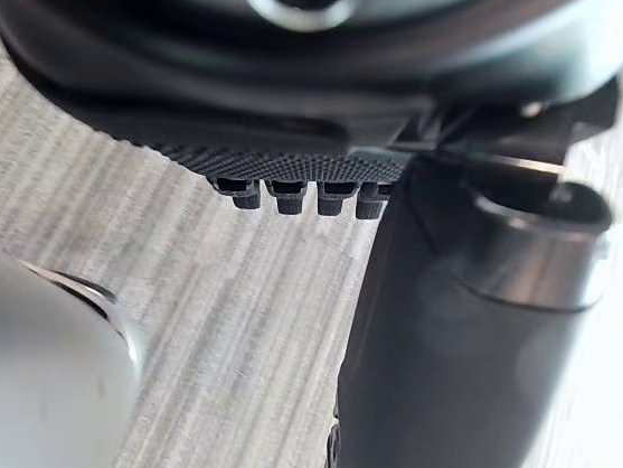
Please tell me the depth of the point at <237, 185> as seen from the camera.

Close to 122 millimetres.

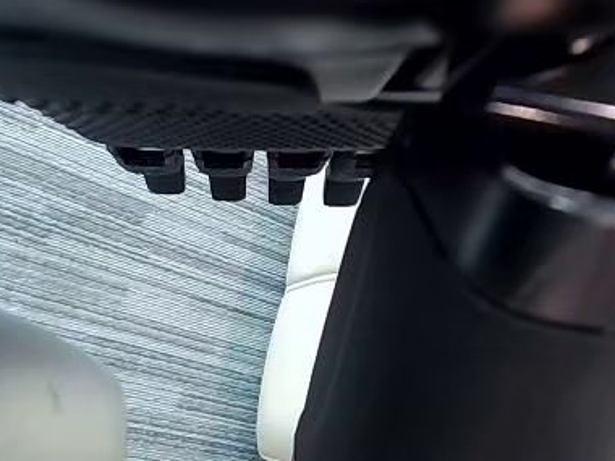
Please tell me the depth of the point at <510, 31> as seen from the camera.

Close to 48 millimetres.

